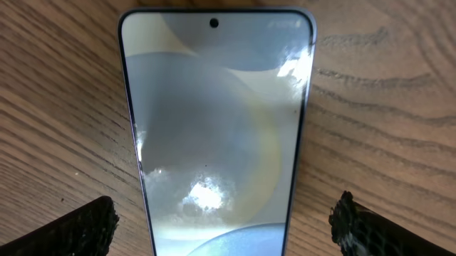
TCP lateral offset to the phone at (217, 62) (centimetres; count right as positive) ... -0.4
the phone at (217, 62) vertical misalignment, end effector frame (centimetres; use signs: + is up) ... +5.5
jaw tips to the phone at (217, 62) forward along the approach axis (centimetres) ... 2.3
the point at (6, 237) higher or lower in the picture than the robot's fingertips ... lower
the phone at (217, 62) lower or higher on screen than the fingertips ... higher
